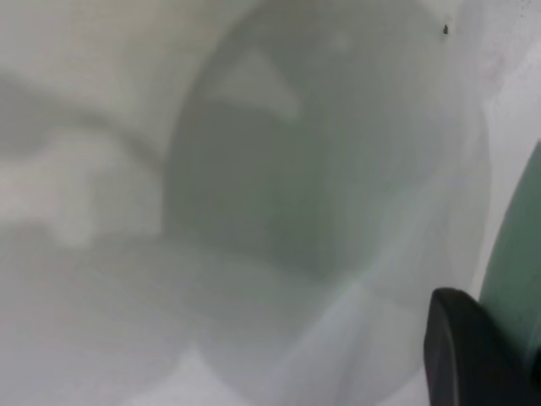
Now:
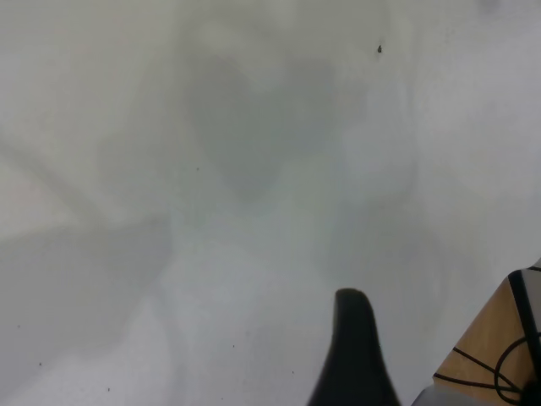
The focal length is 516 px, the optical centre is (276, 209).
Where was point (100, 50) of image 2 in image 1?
[76, 51]
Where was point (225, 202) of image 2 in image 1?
[254, 243]
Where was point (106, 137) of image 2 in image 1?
[90, 173]
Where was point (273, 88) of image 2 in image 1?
[314, 88]
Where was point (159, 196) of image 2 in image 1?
[167, 245]
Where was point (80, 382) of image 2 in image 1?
out of view
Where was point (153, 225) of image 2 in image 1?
[160, 284]
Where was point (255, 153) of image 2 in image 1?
[292, 176]
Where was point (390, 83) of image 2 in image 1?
[458, 72]
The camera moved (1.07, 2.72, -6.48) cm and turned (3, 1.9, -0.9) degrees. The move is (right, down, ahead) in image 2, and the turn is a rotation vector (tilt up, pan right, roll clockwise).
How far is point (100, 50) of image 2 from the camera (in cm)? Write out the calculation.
Same point in image 1: (76, 51)
Lens distortion: small
Without the rotation = (76, 51) rotated by (-3, -1.9, 0.9) degrees = (61, 75)
Parallax in x = 61 - 100 = -39 px
Pixels from centre = 61 - 276 = -215 px
Depth = (focal length × move right - pixels from centre × move ahead) / parallax = (516 × 1.07 - (-215) × (-6.48)) / (-39) = (552.12 - 1393.2) / (-39) = -841.08 / (-39) = 21.6 cm
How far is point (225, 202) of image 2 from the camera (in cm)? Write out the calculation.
Same point in image 1: (254, 243)
Lens distortion: small
Without the rotation = (254, 243) rotated by (-3, -1.9, 0.9) degrees = (236, 270)
Parallax in y = 270 - 202 = 68 px
Pixels from centre = 270 - 209 = 61 px
Depth = (focal length × move down - pixels from centre × move ahead) / parallax = (516 × 2.72 - 61 × (-6.48)) / 68 = (1403.52 - (-395.28)) / 68 = 1798.8 / 68 = 26.5 cm
